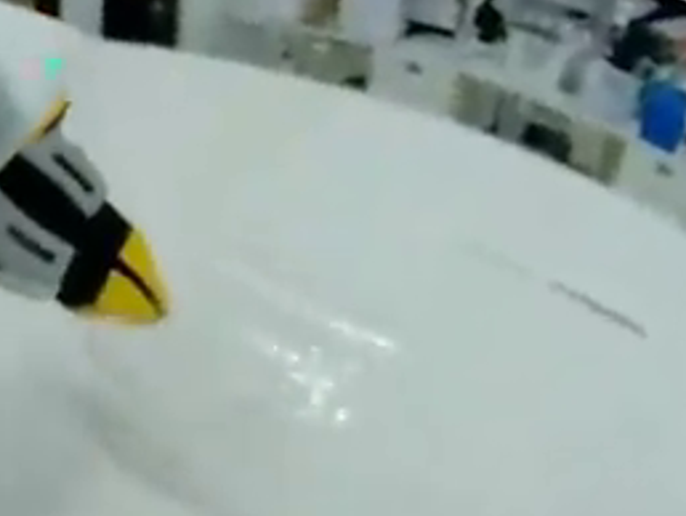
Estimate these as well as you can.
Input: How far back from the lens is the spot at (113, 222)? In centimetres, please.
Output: The spot at (113, 222) sits about 25.7 cm away.
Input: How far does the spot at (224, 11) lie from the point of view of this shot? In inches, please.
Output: I'd say 97.1 in.
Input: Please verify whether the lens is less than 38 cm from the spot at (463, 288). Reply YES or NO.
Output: NO.
